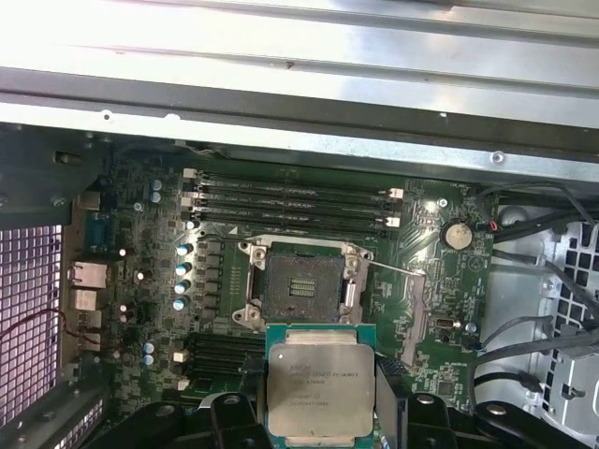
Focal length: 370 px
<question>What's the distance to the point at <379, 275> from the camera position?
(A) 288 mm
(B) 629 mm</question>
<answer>(A)</answer>
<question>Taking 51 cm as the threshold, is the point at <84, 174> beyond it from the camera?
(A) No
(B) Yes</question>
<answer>(A)</answer>
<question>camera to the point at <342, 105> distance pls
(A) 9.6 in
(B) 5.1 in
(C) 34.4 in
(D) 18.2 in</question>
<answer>(B)</answer>
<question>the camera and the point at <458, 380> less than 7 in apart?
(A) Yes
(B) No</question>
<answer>(B)</answer>
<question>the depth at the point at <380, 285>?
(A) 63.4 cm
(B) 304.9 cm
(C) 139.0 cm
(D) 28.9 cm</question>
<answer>(D)</answer>
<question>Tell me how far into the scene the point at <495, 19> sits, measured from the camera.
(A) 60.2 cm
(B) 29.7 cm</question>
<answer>(B)</answer>
